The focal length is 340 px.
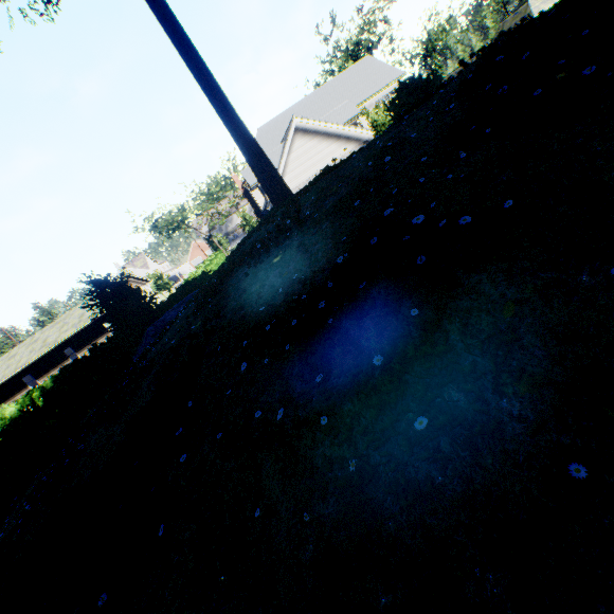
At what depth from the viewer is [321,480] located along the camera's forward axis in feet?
6.71

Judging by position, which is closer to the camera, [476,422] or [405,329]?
[476,422]

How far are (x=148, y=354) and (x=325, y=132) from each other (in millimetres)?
23506

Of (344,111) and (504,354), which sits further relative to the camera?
(344,111)

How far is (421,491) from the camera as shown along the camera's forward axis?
5.30 feet

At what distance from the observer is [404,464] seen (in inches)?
68.8

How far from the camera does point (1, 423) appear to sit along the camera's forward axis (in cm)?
2364

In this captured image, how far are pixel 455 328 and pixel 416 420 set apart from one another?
0.63 m

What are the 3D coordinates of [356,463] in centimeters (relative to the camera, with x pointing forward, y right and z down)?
(195, 28, 90)

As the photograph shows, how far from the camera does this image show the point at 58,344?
3575 cm

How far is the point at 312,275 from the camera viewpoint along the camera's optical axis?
3861 mm

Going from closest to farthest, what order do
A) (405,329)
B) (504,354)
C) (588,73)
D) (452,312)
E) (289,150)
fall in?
1. (504,354)
2. (452,312)
3. (405,329)
4. (588,73)
5. (289,150)

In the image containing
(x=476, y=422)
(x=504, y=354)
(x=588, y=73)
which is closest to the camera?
(x=476, y=422)

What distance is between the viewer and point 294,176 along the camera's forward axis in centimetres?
2675

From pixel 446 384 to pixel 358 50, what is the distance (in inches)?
2491

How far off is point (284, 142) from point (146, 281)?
27.9 meters

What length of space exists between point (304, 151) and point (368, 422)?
2759cm

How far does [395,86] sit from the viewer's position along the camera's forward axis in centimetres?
3591

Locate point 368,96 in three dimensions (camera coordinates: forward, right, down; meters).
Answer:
(35.50, 6.57, -22.21)

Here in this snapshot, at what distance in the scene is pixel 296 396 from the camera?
2.69m

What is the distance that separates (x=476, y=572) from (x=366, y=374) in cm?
115

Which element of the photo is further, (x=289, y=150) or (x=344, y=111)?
(x=344, y=111)

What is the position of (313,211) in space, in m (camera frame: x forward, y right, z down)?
(5.52, 0.12, -1.57)
